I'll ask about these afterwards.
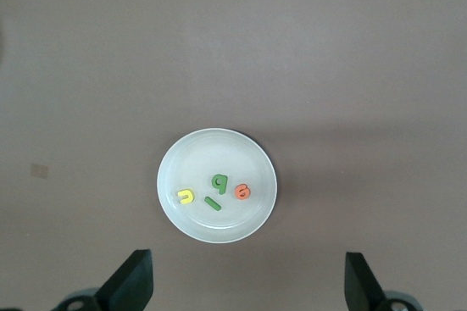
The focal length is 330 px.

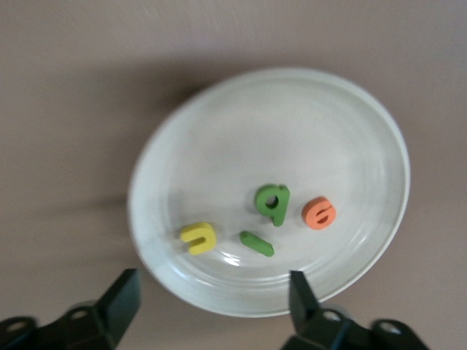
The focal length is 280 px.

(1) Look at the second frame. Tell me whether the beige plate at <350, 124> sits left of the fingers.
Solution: No
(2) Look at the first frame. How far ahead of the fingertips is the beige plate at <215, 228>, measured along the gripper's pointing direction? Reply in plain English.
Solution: Something like 394 millimeters.
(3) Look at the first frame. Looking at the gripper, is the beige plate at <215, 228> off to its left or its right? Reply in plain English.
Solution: I'm going with left.
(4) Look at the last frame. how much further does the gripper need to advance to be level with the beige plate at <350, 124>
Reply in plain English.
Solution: The beige plate at <350, 124>: 43 millimeters.
